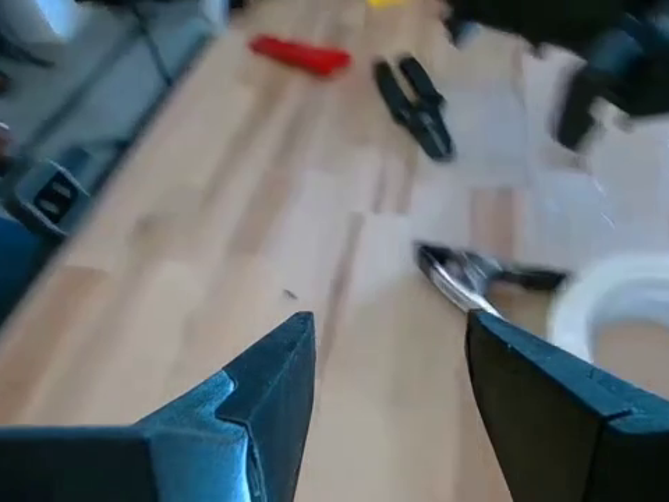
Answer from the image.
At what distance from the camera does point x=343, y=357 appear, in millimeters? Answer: around 275 mm
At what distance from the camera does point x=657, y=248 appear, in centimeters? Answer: around 28.5 cm
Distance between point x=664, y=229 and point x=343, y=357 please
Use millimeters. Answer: around 231 mm
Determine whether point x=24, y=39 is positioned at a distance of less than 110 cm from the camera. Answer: no
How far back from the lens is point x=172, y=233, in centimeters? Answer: around 36.5 cm
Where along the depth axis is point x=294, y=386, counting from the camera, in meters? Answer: around 0.081 m
